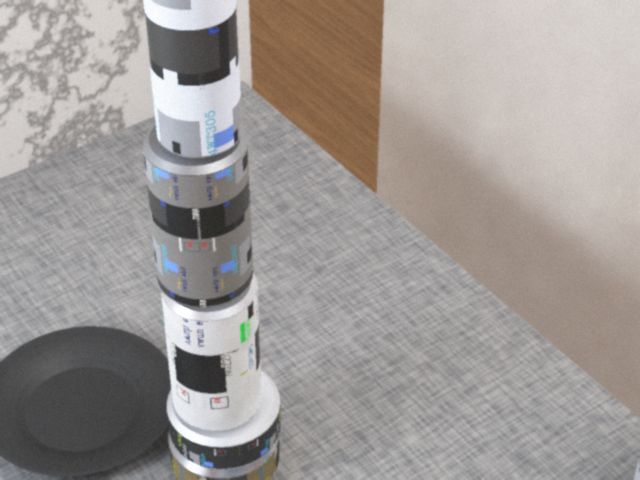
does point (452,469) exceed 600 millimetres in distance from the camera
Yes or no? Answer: yes
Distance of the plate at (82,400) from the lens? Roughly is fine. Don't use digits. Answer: one thousand eighty-two millimetres
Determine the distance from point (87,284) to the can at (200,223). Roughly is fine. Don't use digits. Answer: three hundred seventy-seven millimetres
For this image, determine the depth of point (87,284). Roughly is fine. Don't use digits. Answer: one thousand one hundred ninety millimetres
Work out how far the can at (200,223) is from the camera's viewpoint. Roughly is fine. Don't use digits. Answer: eight hundred forty millimetres
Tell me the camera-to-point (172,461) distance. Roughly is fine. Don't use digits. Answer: one thousand eighteen millimetres
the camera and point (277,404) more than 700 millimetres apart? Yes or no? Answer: yes
